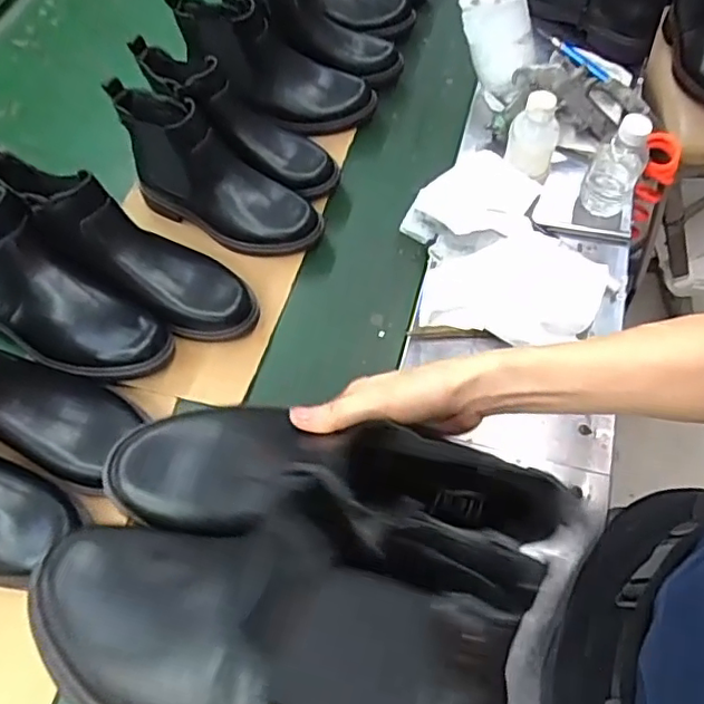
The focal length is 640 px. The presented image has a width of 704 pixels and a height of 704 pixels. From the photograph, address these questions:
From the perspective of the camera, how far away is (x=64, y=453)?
2.115 ft

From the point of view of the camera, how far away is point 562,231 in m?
0.757

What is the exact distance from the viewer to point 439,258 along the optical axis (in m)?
0.712

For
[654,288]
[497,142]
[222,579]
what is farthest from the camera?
[654,288]

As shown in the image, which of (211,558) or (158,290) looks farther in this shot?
(158,290)

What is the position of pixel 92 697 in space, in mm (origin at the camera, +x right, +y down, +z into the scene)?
(-129, 173, 353)

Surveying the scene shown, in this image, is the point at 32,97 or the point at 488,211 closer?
the point at 488,211

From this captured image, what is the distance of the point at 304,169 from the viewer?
2.700 ft

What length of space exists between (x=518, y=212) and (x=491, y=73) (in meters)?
0.229

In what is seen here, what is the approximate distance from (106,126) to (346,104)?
1.171 ft

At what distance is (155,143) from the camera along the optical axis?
2.463 ft

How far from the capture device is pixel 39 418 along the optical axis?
2.110ft

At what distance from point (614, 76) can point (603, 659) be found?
782 millimetres

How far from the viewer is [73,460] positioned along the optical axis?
2.115ft

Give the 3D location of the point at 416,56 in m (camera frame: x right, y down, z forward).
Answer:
(0.106, -0.474, 0.998)

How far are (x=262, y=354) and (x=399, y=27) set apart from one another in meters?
0.589

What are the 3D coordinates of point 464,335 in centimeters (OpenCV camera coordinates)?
(12.3, -1.9, 68.4)

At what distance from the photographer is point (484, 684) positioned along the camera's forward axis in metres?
0.287

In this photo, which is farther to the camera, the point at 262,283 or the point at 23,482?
the point at 262,283

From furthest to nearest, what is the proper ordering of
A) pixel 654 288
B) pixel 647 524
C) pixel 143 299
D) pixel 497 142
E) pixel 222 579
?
pixel 654 288, pixel 497 142, pixel 143 299, pixel 647 524, pixel 222 579

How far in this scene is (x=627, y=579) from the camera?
395 mm

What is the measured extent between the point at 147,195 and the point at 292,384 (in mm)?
297

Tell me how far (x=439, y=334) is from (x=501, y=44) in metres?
0.398
